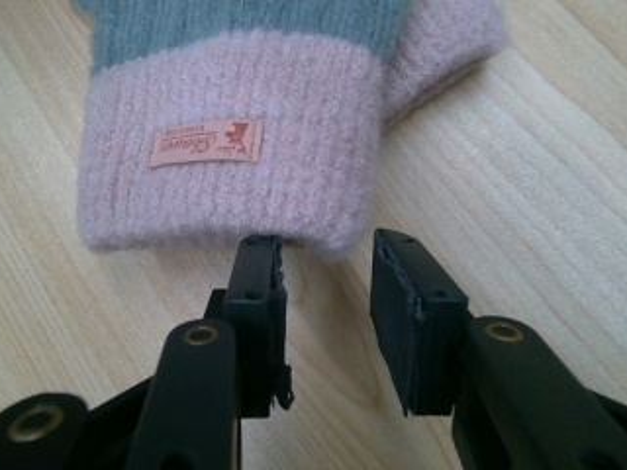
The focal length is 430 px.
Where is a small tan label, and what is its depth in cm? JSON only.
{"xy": [212, 141], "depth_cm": 10.6}
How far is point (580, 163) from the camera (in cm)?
12.2
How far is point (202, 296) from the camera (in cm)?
13.3
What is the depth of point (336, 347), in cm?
12.5
